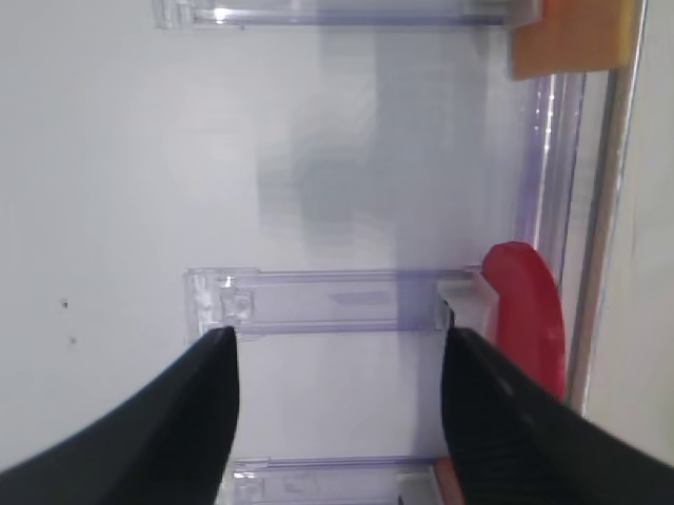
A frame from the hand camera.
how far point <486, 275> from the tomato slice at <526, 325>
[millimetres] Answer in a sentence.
Point <486, 275> and the tomato slice at <526, 325> are 42 mm apart.
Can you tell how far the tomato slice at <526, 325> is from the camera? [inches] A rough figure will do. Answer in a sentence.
In camera coordinates, the tomato slice at <526, 325> has a depth of 8 in.
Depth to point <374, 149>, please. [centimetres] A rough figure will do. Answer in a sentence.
In camera coordinates, point <374, 149> has a depth of 25 cm.
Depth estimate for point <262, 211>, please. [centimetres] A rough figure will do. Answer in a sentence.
Seen from the camera, point <262, 211> lies at a depth of 25 cm.
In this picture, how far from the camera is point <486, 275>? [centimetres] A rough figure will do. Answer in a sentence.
In this image, the depth of point <486, 275> is roughly 24 cm.
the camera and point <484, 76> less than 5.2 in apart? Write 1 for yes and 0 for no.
0
